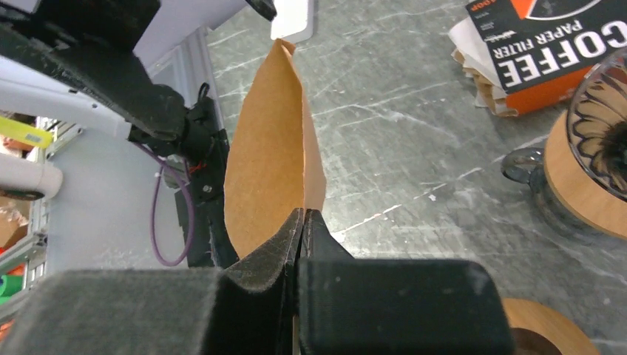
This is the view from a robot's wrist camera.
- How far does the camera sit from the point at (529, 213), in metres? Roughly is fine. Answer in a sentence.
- The distance from the camera to the point at (529, 213) is 0.33 metres.
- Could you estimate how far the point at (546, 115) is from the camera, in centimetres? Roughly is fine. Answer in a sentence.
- The camera sees the point at (546, 115) at a depth of 35 centimetres.
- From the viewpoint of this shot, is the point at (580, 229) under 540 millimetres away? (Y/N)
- Y
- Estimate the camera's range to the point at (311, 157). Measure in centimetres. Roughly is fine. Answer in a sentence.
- From where the picture was taken, the point at (311, 157) is about 15 centimetres away.
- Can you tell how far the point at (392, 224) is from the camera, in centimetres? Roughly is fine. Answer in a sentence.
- In this image, the depth of the point at (392, 224) is roughly 39 centimetres.
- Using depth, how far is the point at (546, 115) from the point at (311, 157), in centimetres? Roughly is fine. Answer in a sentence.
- Going straight from the point at (546, 115) to the point at (311, 157) covers 33 centimetres.
